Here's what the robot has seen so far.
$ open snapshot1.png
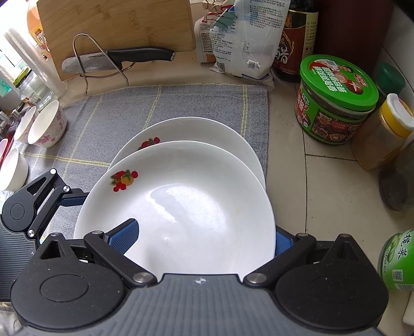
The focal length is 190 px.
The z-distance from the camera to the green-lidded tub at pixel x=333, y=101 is 14.6 cm.
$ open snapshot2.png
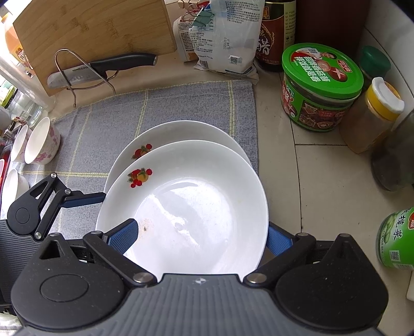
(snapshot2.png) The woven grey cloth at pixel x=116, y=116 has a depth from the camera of 31.4 cm.
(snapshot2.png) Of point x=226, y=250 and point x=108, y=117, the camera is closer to point x=226, y=250.
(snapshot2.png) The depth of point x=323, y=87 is 14.8 cm.
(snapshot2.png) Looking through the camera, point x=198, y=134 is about 19.4 cm away.
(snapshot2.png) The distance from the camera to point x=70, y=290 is 4.2 cm.
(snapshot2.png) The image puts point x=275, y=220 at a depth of 20.1 cm.
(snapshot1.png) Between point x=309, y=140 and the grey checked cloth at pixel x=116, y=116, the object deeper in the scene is the grey checked cloth at pixel x=116, y=116.
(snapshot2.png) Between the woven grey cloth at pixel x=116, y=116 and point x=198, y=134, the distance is 20.3 cm.
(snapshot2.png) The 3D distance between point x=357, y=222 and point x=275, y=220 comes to 11.2 cm.
